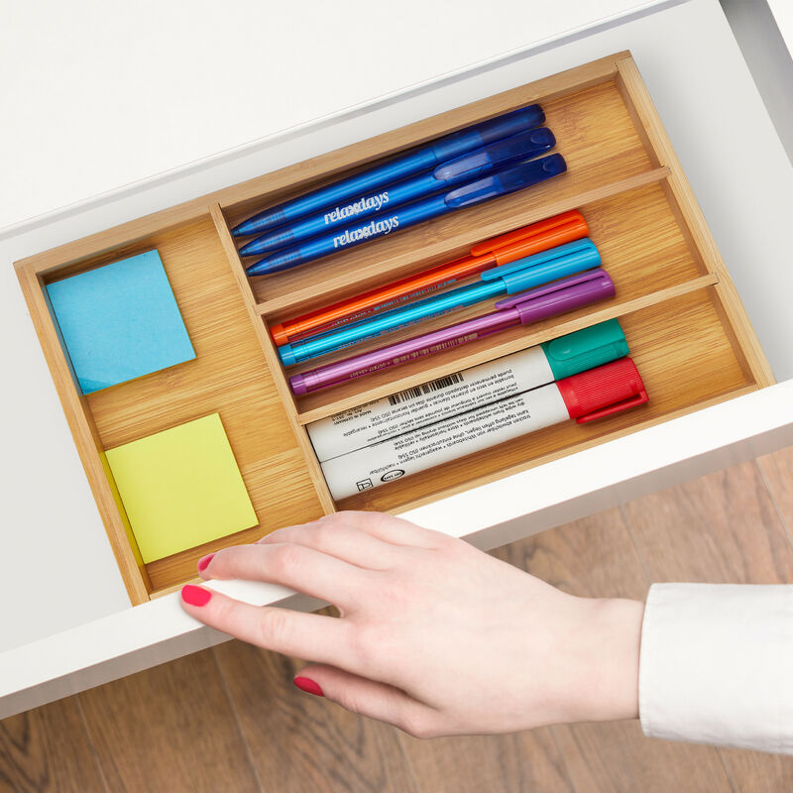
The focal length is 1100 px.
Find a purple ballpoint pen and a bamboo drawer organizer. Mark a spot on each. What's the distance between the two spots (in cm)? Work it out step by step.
Purple ballpoint pen: at (465, 330), depth ~ 48.0 cm
Bamboo drawer organizer: at (242, 308), depth ~ 48.3 cm
Difference across the image ~ 9.8 cm
Depth difference = 48.3 - 48.0 = 0.3 cm
Straight-line distance = sqrt(difference across the image**2 + depth difference**2) = sqrt(9.8**2 + 0.3**2) = 9.8 cm
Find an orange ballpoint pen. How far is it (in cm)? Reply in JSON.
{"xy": [439, 275], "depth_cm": 48.0}
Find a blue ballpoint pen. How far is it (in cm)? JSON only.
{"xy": [457, 296], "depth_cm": 48.4}
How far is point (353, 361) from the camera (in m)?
0.476
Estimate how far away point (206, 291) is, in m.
0.482
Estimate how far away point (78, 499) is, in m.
0.465
